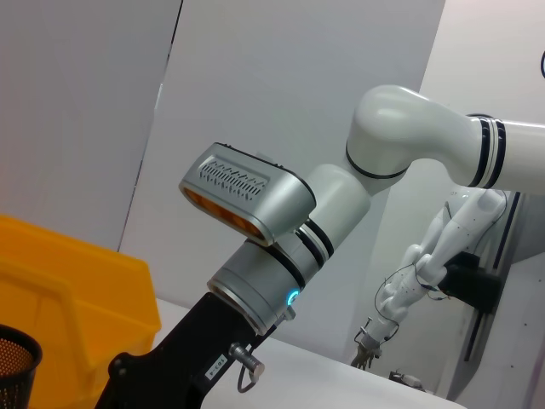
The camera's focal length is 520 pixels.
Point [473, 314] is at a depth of 79.8 in.
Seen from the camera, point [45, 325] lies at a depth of 16.7 in.
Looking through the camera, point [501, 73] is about 98.0 in away.
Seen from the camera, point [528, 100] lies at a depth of 97.8 in.
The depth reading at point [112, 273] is 21.5 in.
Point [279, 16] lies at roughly 31.7 in from the camera.
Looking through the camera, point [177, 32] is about 32.8 in away.
